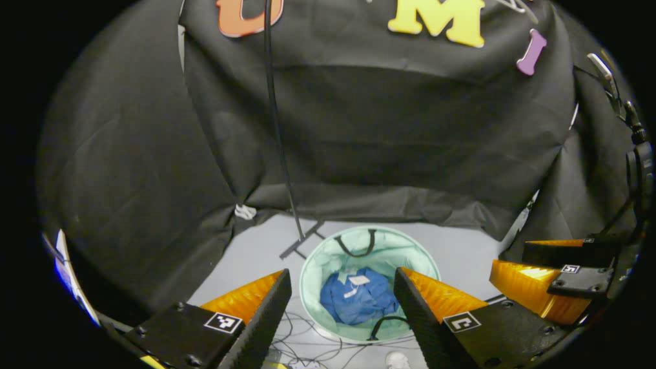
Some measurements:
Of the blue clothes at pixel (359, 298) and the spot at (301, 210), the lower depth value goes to the blue clothes at pixel (359, 298).
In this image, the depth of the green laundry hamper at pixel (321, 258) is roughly 0.564 metres.
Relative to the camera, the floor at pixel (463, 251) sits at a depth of 0.833 metres.
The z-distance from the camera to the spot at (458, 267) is 0.783 metres.
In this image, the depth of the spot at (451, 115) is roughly 0.583 metres.
